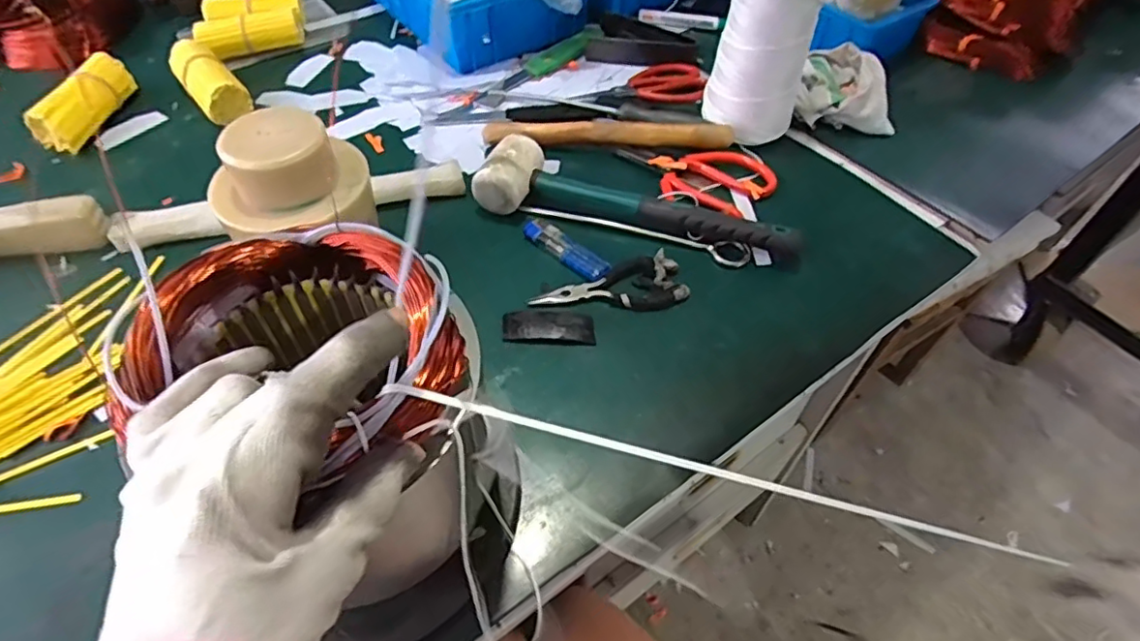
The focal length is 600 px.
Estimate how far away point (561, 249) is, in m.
0.518
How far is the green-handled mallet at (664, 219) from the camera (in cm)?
53.7
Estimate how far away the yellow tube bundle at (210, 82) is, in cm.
64.3
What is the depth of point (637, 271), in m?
0.492
